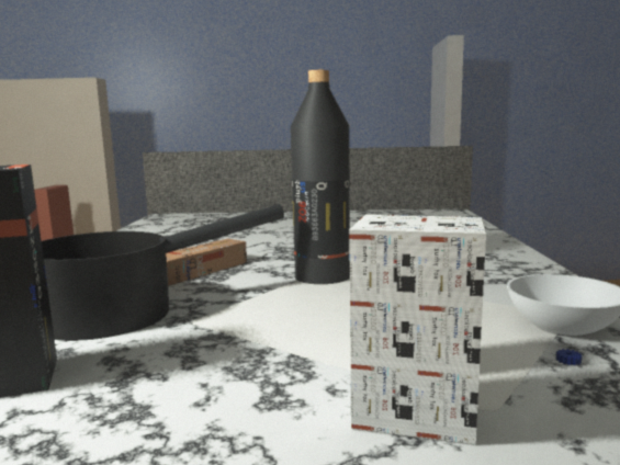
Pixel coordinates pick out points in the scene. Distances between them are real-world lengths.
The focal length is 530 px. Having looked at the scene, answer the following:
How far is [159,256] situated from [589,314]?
489 millimetres

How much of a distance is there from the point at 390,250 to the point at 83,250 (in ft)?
1.696

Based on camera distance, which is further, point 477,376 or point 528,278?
point 528,278

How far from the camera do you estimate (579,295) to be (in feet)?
2.109

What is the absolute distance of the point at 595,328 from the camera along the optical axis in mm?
561

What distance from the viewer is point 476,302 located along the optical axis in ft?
1.198

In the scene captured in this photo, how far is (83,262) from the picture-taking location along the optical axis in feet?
1.920

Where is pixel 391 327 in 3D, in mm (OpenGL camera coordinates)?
(59, -69, -385)

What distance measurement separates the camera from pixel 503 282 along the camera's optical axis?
31.02 inches

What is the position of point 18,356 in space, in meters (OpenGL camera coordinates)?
(-0.260, -0.111, -0.473)

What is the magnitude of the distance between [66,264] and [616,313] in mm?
589

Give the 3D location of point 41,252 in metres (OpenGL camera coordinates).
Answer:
(-0.263, -0.020, -0.521)

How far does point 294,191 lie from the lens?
0.795 meters

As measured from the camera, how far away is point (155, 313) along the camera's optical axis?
651mm

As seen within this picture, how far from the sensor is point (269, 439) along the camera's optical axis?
15.76 inches

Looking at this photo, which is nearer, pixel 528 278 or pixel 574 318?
pixel 574 318

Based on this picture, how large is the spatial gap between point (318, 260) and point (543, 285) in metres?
0.309

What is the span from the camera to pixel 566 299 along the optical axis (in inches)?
25.52

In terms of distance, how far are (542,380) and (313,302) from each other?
31.6 centimetres

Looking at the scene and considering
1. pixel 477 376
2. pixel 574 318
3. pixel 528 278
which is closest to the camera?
pixel 477 376

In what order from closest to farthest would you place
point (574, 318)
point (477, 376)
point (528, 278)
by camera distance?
point (477, 376)
point (574, 318)
point (528, 278)

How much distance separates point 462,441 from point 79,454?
281mm
